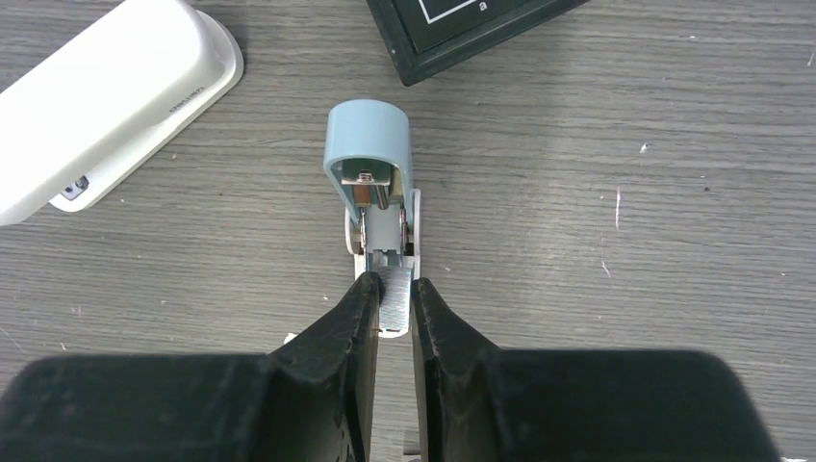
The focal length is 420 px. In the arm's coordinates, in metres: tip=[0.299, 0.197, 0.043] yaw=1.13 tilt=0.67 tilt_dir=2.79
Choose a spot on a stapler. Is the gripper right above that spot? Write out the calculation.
Stapler: at (109, 98)
Going straight down, the gripper lands at: (396, 280)
Gap right in the picture ≈ -0.088 m
Gap up in the picture ≈ 0.065 m
Picture right, in the arm's axes = (cos(yaw), sin(yaw)) = (cos(1.13), sin(1.13)) = (0.427, 0.904)
Picture up, in the arm's axes = (-sin(yaw), cos(yaw)) = (-0.904, 0.427)
Move = gap right × picture right + gap up × picture up = -0.088 × (0.427, 0.904) + 0.065 × (-0.904, 0.427) = (-0.096, -0.052) m
Target = tip + move = (0.299, 0.197) + (-0.096, -0.052) = (0.203, 0.145) m
Length of the move = √((-0.096)² + (-0.052)²) = 0.109 m
Lined up (within 0.02 m)? 0.109 ≥ 0.02, so no
